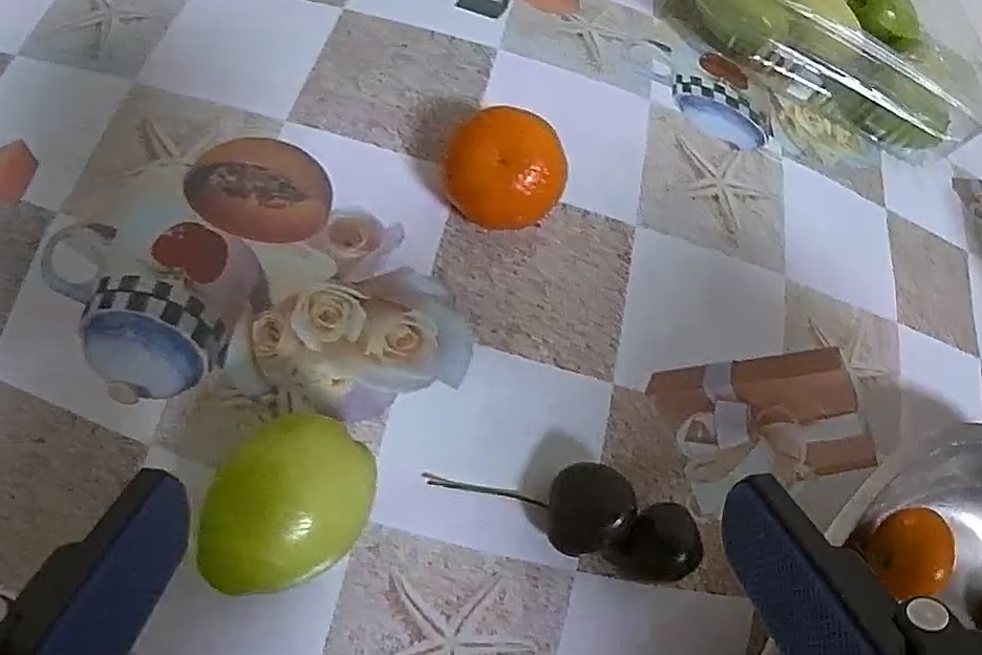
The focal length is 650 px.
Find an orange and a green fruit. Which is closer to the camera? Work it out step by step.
Orange: at (505, 160), depth ≈ 19.6 cm
Green fruit: at (290, 501), depth ≈ 14.4 cm
Compare the depths: 14.4 < 19.6
Answer: green fruit
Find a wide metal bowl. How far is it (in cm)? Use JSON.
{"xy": [977, 477], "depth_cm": 19.0}
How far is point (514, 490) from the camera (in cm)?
18.8
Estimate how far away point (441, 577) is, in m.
0.174
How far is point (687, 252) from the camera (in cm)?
23.1
